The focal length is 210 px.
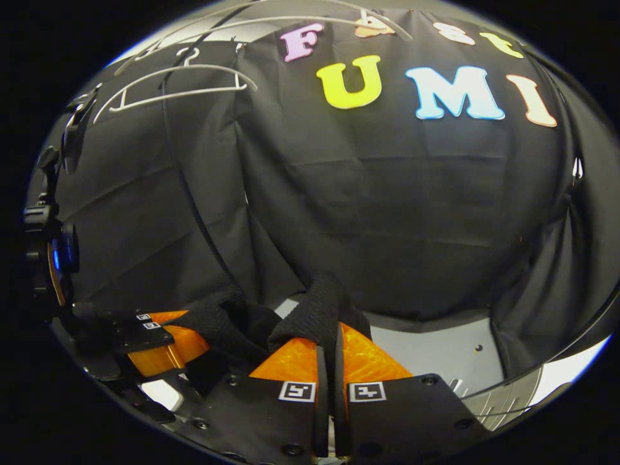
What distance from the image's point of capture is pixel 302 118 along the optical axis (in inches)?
31.08

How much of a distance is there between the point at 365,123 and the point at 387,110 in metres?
0.10

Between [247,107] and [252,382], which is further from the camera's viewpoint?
[247,107]

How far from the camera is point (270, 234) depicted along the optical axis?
1.12m

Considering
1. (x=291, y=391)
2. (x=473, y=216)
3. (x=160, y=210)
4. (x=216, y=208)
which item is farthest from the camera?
(x=216, y=208)

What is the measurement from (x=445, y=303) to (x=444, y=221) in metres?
0.47

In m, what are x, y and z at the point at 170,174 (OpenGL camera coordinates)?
(-0.662, 0.309, -0.773)

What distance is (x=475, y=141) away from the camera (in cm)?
48.7

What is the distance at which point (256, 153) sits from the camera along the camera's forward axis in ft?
3.26

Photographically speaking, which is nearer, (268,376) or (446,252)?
(268,376)

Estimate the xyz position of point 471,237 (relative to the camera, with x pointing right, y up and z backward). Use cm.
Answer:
(62.4, -1.8, -62.8)

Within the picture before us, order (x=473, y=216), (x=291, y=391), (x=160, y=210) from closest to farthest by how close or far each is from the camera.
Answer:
(x=291, y=391), (x=473, y=216), (x=160, y=210)

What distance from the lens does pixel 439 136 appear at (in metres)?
0.56

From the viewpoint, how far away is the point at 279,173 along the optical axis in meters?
0.97

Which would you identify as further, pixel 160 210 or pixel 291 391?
pixel 160 210

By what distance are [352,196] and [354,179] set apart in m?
0.08

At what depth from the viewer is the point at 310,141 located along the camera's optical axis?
2.709ft

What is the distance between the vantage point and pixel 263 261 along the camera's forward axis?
115.0 cm

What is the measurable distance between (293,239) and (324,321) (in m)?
0.94

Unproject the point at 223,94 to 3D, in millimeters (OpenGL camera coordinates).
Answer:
(-508, 868, -837)

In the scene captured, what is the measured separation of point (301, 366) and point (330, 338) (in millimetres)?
30

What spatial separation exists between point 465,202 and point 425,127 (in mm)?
349

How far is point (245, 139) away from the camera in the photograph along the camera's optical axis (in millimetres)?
978
